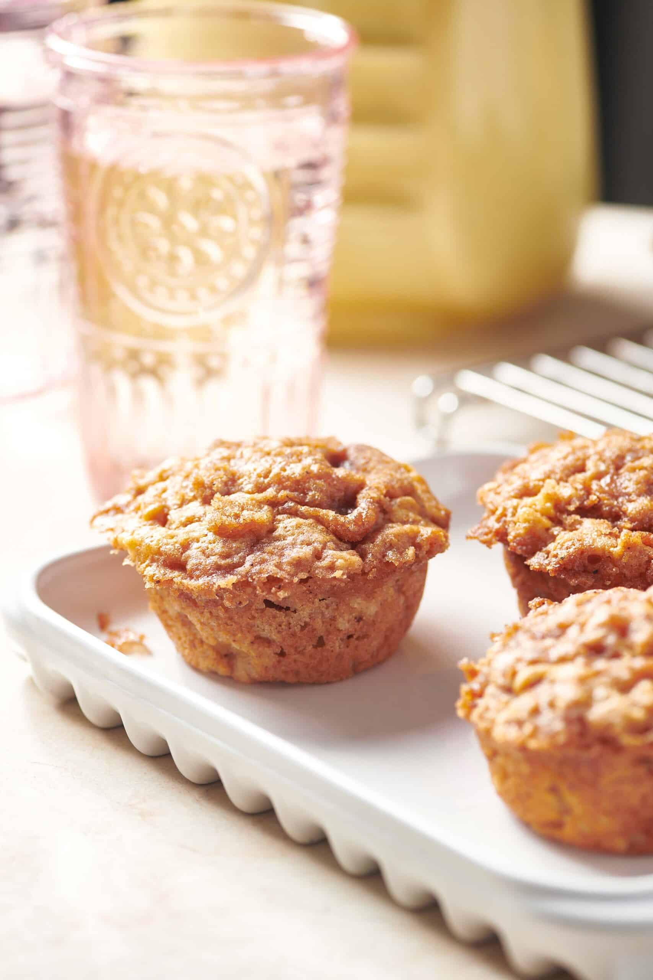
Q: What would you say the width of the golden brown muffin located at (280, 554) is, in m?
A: about 0.074 m
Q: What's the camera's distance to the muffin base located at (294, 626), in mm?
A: about 449 mm
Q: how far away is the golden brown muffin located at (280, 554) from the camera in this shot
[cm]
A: about 44.3 cm
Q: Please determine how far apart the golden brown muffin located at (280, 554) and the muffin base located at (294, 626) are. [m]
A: about 0.018 m
